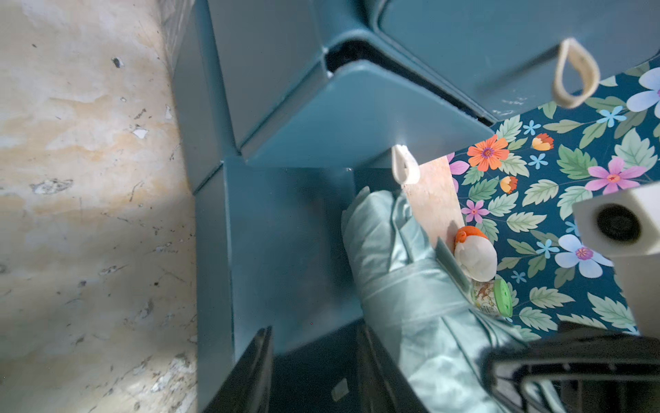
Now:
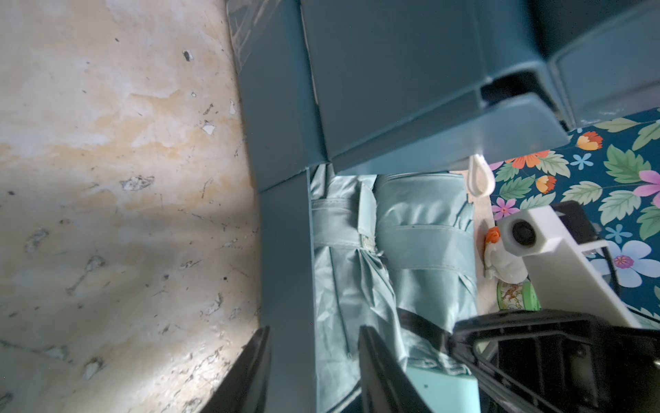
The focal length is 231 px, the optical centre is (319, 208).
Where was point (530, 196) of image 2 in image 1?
[496, 197]
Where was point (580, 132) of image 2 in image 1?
[533, 134]
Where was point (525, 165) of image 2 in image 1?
[489, 168]
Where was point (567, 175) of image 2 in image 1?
[527, 174]
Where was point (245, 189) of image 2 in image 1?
[181, 192]
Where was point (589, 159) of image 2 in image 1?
[544, 159]
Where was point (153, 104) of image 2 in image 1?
[75, 108]
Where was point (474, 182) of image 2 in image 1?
[399, 173]
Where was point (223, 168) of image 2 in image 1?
[155, 172]
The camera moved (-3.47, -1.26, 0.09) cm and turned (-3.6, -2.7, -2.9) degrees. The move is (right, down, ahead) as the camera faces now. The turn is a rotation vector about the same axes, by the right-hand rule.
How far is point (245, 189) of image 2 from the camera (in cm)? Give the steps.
In image 1: (181, 192)
Lens distortion: small
Corrected for the turn = (181, 192) rotated by (3.6, 2.7, 2.9) degrees = (196, 171)
Parallax in x = 196 - 245 = -49 px
Pixels from centre = 196 - 319 = -123 px
Depth = (focal length * move right - pixels from centre * move ahead) / parallax = (231 * (-3.47) - (-123) * 0.09) / (-49) = (-801.57 - (-11.07)) / (-49) = -790.5 / (-49) = 16.1 cm
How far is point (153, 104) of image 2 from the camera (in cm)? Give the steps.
In image 1: (75, 108)
Lens distortion: small
Corrected for the turn = (75, 108) rotated by (3.6, 2.7, 2.9) degrees = (96, 84)
Parallax in x = 96 - 153 = -57 px
Pixels from centre = 96 - 319 = -223 px
Depth = (focal length * move right - pixels from centre * move ahead) / parallax = (231 * (-3.47) - (-223) * 0.09) / (-57) = (-801.57 - (-20.07)) / (-57) = -781.5 / (-57) = 13.7 cm
